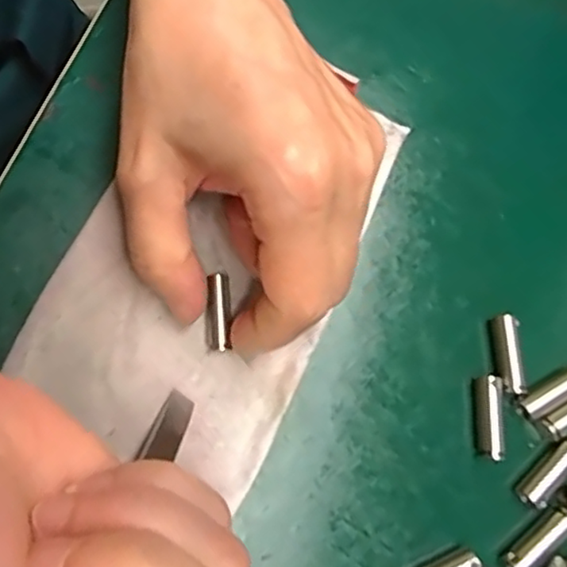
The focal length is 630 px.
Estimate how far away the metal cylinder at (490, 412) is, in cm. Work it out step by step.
Endpoints: (487, 374), (492, 460)
Actual span ≈ 2.7 cm
Span in the image = √((492 - 487)² + (460 - 374)²) = 86 px
Depth = focal length × actual span / span in the image = 630 × 2.7 / 86 = 19.8 cm
